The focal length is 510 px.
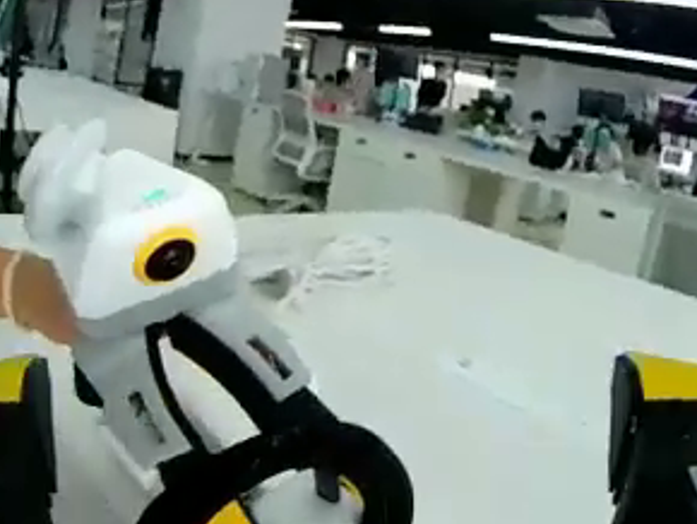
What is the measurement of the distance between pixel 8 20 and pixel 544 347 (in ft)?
5.553

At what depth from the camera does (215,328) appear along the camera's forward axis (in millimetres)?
230

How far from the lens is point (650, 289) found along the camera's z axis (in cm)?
83.7

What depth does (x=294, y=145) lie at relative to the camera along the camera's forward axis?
3563 millimetres

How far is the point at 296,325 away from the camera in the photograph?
0.506 metres

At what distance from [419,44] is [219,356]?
5260mm

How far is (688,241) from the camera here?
125.0 centimetres

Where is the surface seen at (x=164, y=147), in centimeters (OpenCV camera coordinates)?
(-86.2, -51.0, 222.4)

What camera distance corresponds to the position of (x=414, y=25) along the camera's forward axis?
4.810 m

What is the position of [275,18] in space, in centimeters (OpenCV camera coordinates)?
(-70.1, -229.7, 439.0)

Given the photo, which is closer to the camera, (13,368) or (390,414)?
(13,368)

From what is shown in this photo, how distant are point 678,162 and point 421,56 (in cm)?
284.9

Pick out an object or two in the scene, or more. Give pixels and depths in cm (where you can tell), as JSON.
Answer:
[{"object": "coiled cable", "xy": [342, 263]}, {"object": "desk", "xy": [505, 486], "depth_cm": 32.6}]

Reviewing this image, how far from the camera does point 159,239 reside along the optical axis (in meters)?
0.189

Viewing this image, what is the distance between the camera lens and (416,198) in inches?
112.41

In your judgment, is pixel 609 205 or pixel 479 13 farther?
pixel 479 13

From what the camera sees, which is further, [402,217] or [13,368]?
[402,217]

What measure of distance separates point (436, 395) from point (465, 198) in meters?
2.582
